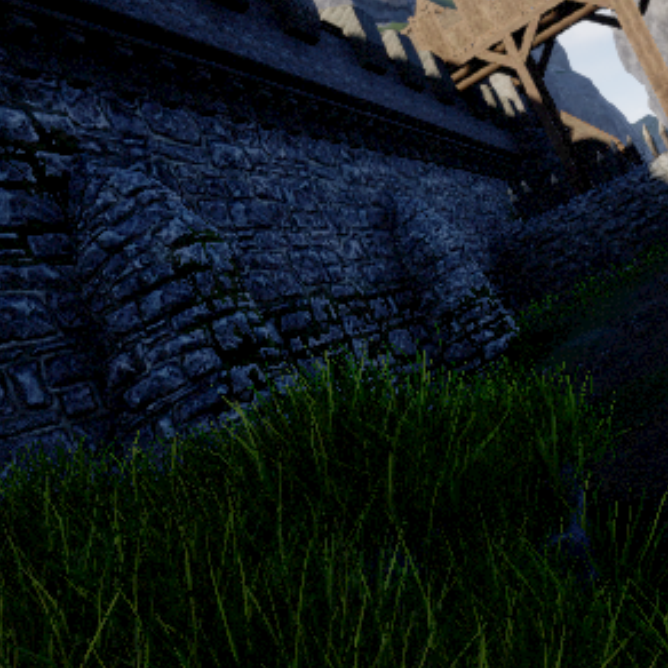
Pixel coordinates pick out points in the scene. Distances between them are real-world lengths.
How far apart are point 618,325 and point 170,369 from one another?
29.8ft

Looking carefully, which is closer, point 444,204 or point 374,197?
point 374,197

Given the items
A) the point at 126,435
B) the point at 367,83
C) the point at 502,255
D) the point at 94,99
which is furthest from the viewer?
the point at 502,255

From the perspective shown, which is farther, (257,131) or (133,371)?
(257,131)

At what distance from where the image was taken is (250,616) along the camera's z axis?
2586mm

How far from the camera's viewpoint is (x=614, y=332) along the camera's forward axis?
1381 cm

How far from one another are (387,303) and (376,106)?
21.5ft

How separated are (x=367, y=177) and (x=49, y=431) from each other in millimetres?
12330

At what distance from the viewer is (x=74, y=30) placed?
11.4m

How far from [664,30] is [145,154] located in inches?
3013

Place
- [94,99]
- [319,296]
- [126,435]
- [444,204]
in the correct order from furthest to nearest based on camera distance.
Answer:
[444,204]
[319,296]
[94,99]
[126,435]

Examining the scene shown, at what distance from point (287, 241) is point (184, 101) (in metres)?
3.20

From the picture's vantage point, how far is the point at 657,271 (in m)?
18.6

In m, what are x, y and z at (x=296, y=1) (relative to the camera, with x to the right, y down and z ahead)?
(-0.85, -8.01, 17.36)

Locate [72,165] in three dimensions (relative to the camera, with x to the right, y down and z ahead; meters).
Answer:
(-3.66, -2.43, 10.82)

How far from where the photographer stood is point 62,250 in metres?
10.1

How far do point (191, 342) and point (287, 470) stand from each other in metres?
5.91

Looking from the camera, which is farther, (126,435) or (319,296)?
(319,296)

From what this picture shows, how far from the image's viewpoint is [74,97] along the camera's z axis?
1142 cm

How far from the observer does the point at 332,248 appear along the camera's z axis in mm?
16110

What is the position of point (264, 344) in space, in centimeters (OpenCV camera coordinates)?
(-91, 11, 1028)

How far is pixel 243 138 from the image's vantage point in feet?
49.0

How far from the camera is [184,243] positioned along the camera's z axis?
10122 mm
